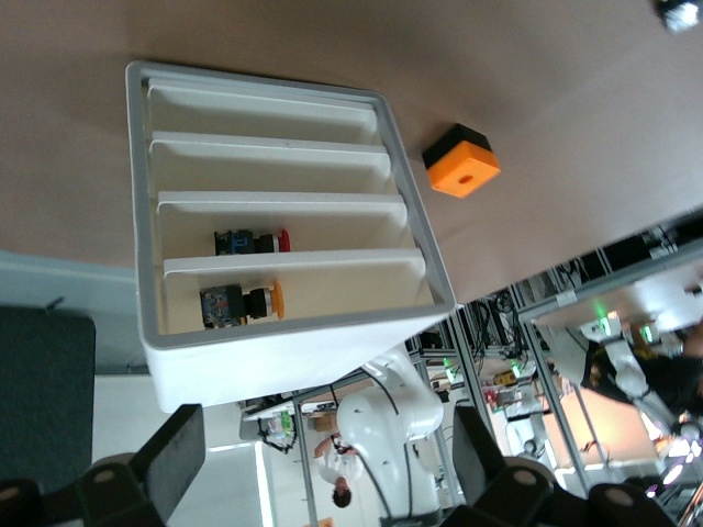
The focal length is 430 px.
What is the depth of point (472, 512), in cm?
8.6
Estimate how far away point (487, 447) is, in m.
0.120
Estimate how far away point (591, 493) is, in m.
0.099
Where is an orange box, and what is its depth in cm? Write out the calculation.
Location: (459, 161)
Edge pixels: (430, 181), (487, 143)
Apparent size = √((487 − 430)² + (181 − 143)²) = 69 px
Actual size ≈ 9.9 cm
Depth = focal length × actual size / apparent size = 430 × 9.9 / 69 = 61.7 cm
